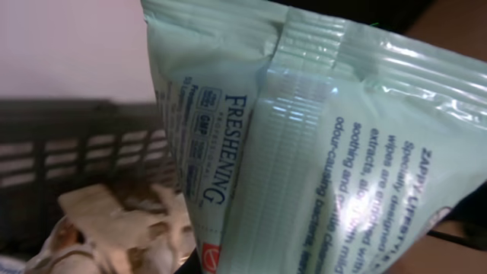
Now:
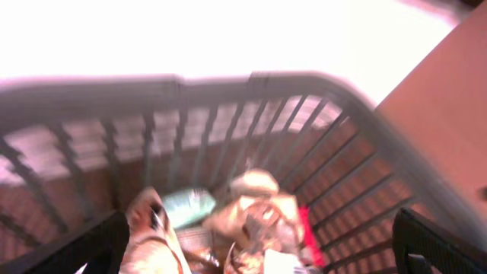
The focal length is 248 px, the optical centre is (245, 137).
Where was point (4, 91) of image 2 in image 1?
out of view
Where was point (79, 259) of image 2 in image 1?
on the gripper
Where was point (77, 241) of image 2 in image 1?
on the gripper
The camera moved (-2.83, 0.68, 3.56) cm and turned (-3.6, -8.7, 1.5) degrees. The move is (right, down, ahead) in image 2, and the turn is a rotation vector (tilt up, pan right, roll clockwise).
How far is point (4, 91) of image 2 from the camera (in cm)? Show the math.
Same point in image 1: out of view, so can't triangulate
Depth by eye ≈ 16.5 cm
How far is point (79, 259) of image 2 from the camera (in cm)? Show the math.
Same point in image 1: it moves with the camera, so can't triangulate
Depth by eye ≈ 6.8 cm
